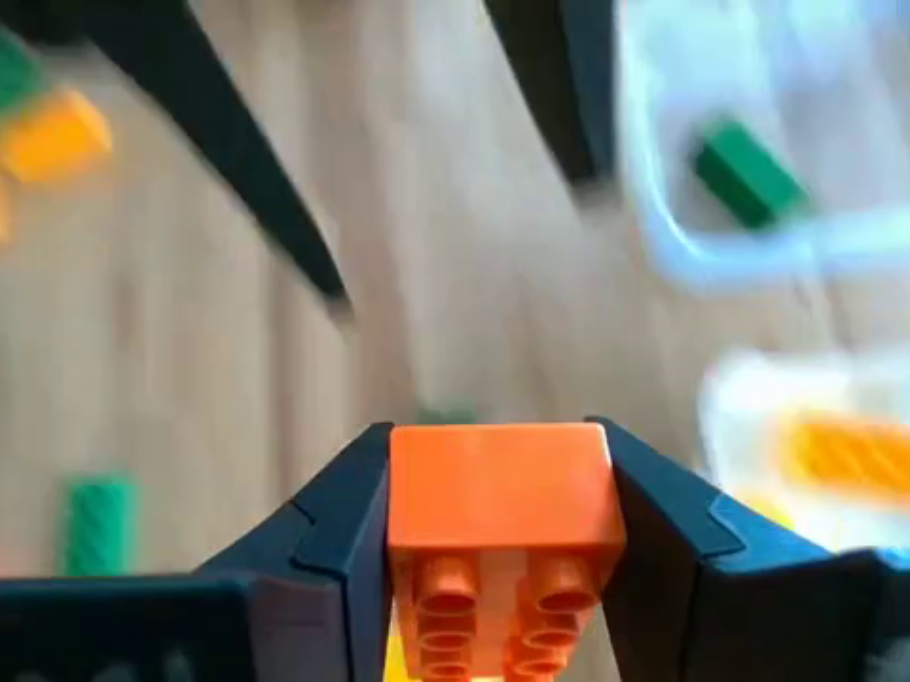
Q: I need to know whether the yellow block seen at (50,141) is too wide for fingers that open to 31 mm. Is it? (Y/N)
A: Y.
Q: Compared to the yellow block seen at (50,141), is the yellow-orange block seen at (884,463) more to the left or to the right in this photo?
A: Right.
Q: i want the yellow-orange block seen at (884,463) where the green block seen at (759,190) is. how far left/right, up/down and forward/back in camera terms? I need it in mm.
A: Left 44 mm, up 131 mm, forward 26 mm.
